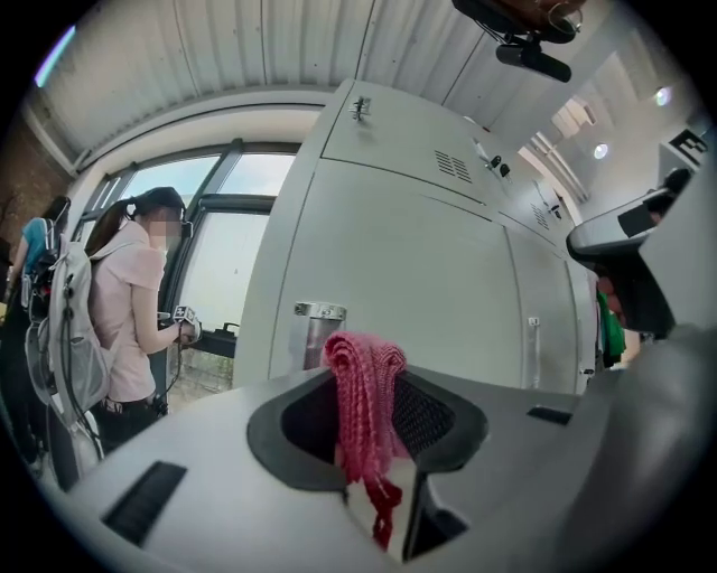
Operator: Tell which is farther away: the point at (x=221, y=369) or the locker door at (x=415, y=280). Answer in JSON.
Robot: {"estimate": "point at (x=221, y=369)"}
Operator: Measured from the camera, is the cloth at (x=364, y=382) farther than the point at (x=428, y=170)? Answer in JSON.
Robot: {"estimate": false}
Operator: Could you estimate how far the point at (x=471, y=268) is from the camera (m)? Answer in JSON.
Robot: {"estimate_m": 0.179}
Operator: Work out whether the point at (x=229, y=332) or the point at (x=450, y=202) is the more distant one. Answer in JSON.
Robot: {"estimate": "point at (x=229, y=332)"}
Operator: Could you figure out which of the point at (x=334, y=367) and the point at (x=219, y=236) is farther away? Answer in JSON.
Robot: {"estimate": "point at (x=219, y=236)"}
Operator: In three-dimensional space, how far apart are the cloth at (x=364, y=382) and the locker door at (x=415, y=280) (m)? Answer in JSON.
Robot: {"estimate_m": 0.111}
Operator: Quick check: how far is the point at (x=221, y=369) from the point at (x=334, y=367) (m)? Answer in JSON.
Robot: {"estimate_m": 1.049}
